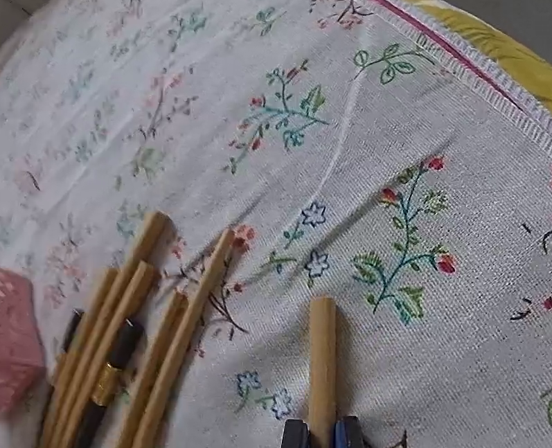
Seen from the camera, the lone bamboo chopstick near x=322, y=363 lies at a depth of 11.9 centimeters.
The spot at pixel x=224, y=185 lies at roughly 17.3 centimeters from the camera.
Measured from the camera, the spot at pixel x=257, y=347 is 13.8 centimeters away.
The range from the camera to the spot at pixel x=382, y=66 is 15.5 centimeters.
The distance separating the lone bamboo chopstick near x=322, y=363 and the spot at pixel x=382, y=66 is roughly 11.2 centimeters.
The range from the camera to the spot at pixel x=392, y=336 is 11.7 centimeters.
